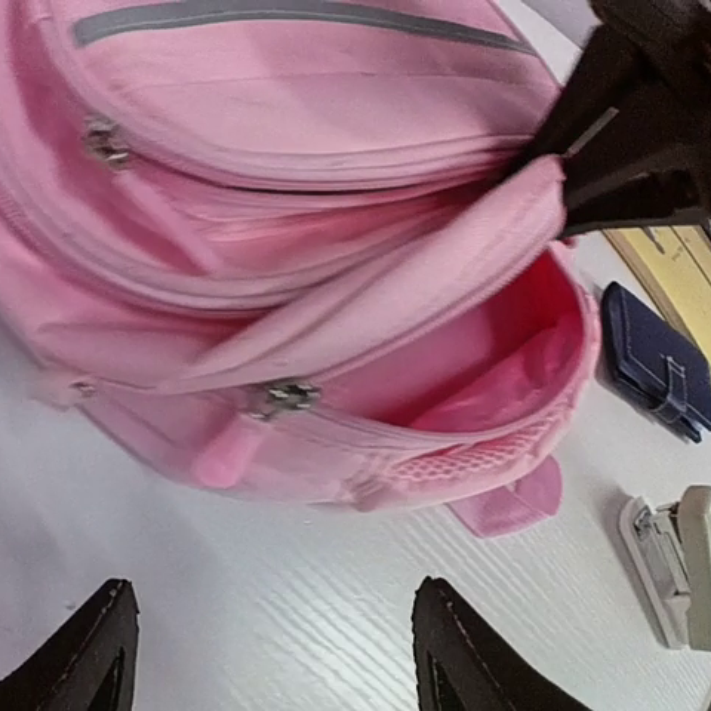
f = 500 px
Question: Taking the stapler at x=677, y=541 as zero, is the gripper's sideways error toward the camera's right or left?
Answer: Left.

Question: Pulling a blind down over this picture from the top, which disappears first: the stapler or the wallet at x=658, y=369?
Answer: The wallet.

